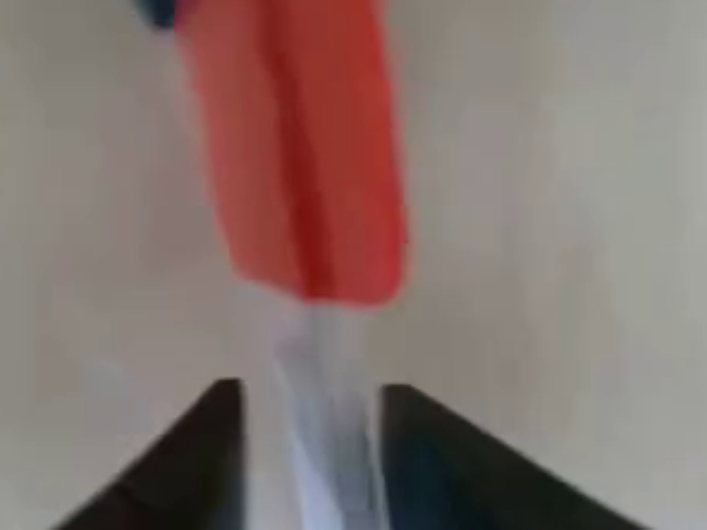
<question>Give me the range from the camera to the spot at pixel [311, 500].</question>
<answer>139 mm</answer>
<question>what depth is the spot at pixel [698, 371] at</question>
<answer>154 mm</answer>
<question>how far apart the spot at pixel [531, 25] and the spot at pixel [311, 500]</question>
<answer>94 mm</answer>
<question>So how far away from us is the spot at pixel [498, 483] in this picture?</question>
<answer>77 mm</answer>
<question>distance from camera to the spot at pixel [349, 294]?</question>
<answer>110 mm</answer>
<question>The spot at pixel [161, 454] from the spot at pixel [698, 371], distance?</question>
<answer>113 mm</answer>
